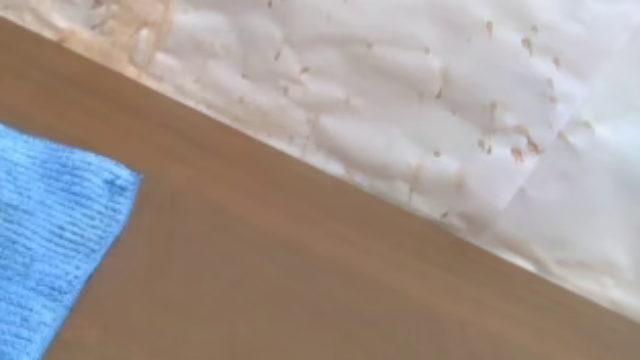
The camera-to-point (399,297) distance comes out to 20.6 inches.
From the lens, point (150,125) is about 21.3 inches away.
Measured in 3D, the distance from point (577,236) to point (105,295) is 19.5 inches.
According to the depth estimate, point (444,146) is 25.5 inches from the camera.
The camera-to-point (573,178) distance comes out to 26.3 inches.
